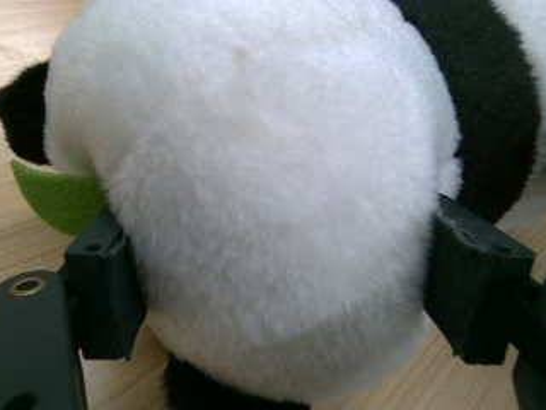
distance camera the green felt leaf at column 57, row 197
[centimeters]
9.5
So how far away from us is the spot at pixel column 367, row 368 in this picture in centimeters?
8.1
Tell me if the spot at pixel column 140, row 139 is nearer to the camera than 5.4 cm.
No.
